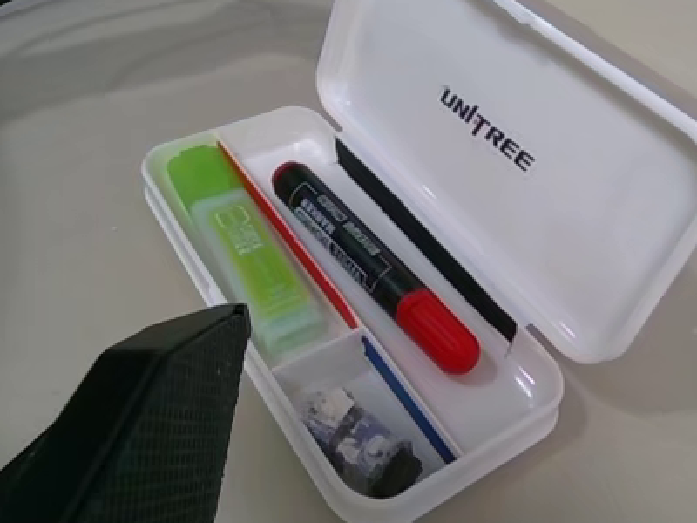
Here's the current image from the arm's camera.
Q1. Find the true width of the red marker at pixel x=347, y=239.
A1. 0.015 m.

